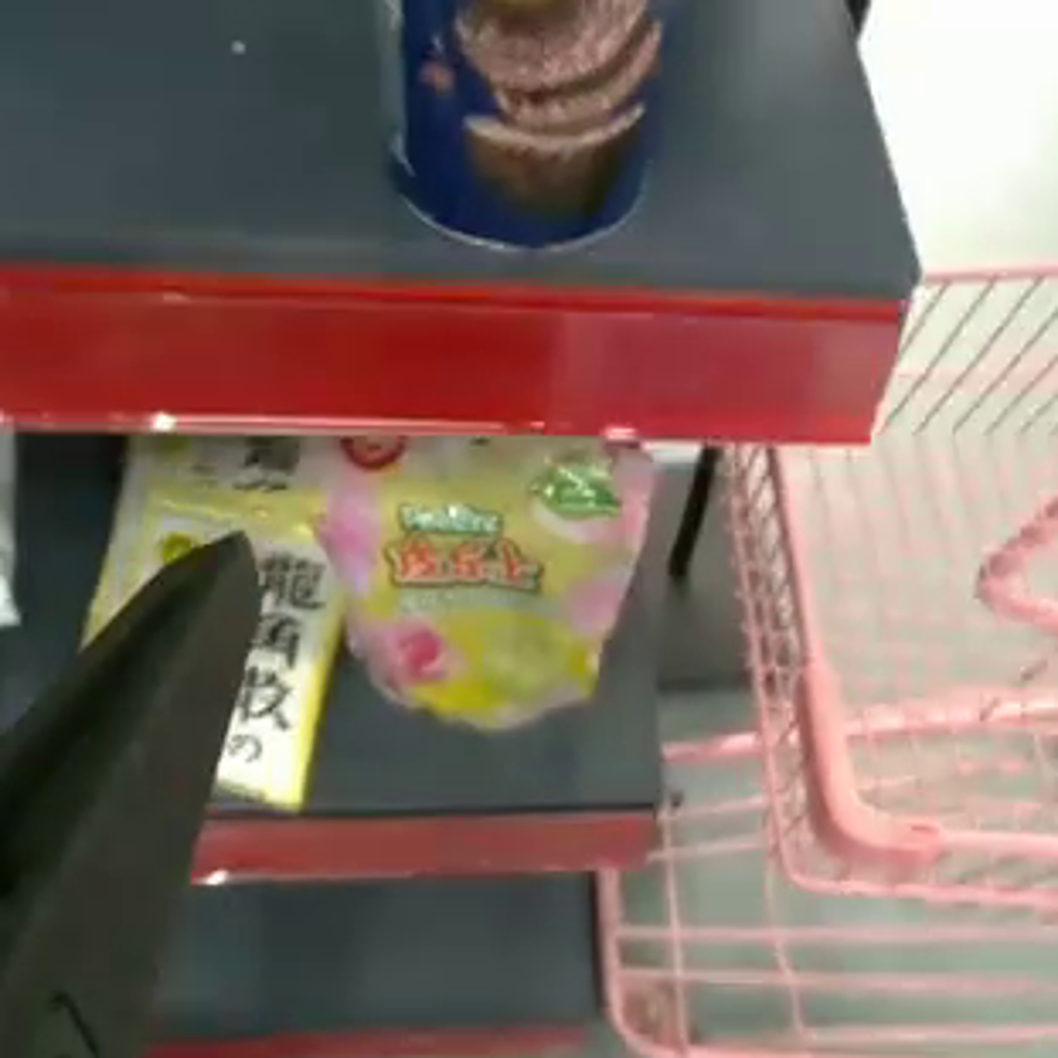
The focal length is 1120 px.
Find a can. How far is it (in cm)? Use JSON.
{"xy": [525, 73], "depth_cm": 22.4}
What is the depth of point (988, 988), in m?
1.098
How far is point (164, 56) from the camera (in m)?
0.290
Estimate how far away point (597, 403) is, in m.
0.286
